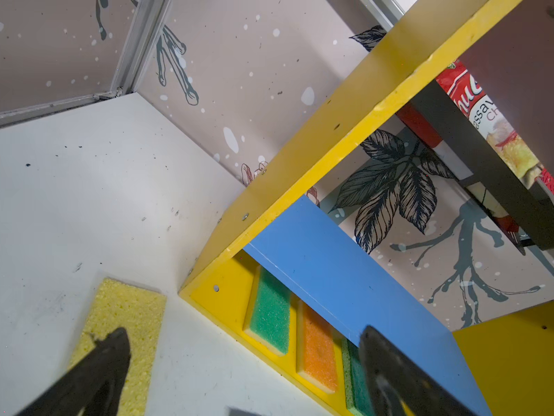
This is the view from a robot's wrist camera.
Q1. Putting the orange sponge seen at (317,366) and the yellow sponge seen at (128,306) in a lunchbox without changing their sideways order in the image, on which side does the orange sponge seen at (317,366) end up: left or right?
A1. right

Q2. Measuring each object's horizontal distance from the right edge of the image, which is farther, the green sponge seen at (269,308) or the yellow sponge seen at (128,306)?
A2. the yellow sponge

